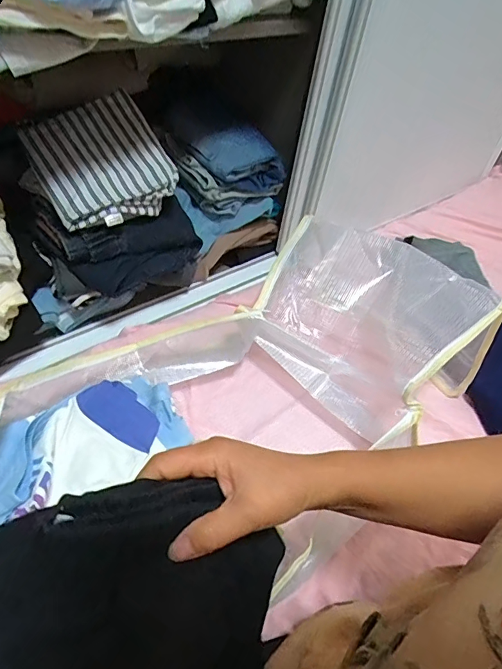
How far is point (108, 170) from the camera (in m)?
0.653
